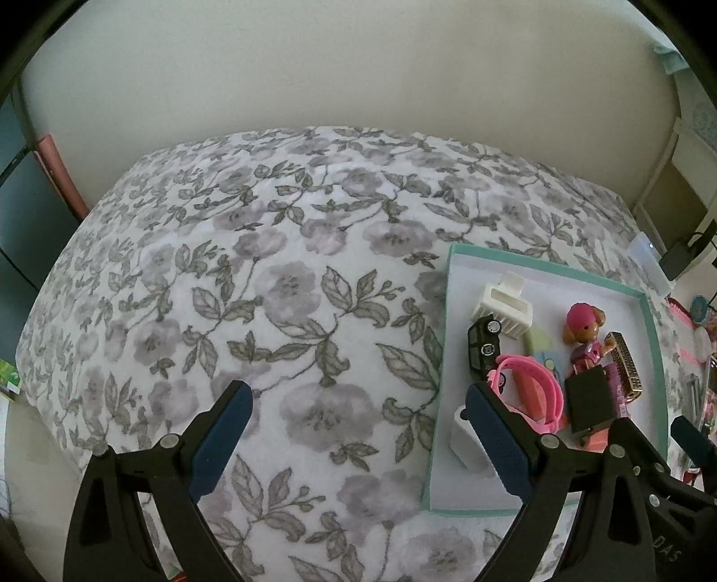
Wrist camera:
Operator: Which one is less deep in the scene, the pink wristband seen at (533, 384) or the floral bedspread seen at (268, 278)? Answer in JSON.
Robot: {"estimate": "pink wristband"}
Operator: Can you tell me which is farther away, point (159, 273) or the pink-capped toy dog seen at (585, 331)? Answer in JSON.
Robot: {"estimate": "point (159, 273)"}
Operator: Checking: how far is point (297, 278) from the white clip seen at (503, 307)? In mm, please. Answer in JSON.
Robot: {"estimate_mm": 199}
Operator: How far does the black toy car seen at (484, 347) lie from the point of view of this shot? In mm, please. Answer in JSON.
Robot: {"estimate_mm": 196}
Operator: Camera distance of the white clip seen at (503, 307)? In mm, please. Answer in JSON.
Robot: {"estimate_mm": 211}
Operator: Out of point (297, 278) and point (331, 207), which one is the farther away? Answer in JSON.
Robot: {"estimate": "point (331, 207)"}
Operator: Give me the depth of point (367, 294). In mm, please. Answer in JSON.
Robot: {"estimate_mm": 263}
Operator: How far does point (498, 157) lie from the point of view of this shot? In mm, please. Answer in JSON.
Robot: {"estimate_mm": 391}
